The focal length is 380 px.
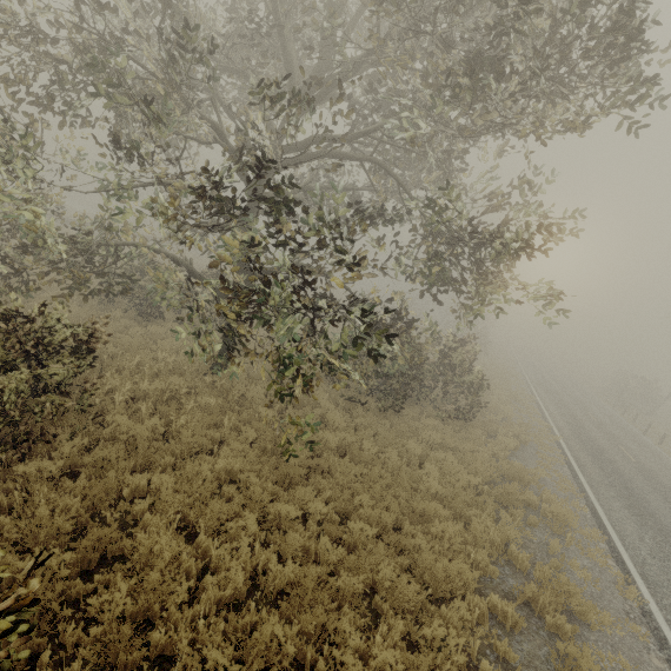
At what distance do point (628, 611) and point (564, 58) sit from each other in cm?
1093

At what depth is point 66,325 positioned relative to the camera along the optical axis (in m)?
6.52

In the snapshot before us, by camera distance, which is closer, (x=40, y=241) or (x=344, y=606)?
(x=344, y=606)

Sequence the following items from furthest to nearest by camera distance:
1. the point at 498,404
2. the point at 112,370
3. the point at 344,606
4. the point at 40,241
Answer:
the point at 498,404 > the point at 112,370 > the point at 40,241 > the point at 344,606

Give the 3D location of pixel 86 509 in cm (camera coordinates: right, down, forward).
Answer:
(-391, 273, 579)

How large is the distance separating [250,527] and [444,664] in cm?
349

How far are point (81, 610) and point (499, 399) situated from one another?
72.3 ft

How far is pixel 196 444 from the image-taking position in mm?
7871

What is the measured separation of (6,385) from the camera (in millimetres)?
5548

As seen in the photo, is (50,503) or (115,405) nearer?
(50,503)

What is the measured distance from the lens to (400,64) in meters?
6.11

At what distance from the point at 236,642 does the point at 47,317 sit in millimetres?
6391

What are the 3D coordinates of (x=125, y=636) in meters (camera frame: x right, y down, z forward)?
(-2.34, 3.36, 4.08)

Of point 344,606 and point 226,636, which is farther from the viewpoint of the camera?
point 344,606

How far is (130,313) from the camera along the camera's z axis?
14565 mm

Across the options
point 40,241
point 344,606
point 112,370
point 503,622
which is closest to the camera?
point 344,606

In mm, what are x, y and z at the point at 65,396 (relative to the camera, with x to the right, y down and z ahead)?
(-4933, 1117, 6778)

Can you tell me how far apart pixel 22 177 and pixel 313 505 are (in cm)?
767

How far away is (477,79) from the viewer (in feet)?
21.5

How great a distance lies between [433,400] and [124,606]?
1373 cm

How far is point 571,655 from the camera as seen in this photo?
5755 millimetres

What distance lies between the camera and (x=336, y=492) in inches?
324
